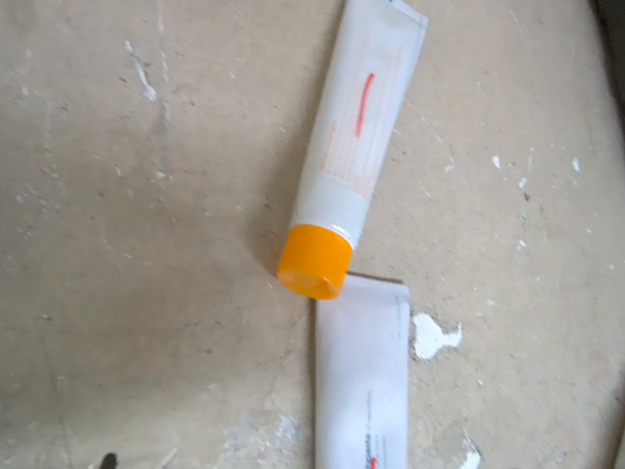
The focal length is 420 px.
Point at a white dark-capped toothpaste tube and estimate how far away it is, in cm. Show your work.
Pixel: (361, 364)
Edges: (315, 458), (406, 459)
Size in the image = sqrt((406 - 315)^2 + (459 - 458)^2) = 91 px
Actual size: about 3.9 cm
Distance from the camera = focal length * actual size / size in the image = 420 * 3.9 / 91 = 18.0 cm
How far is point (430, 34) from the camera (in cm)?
24.7
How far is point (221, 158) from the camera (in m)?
0.183
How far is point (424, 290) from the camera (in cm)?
21.2
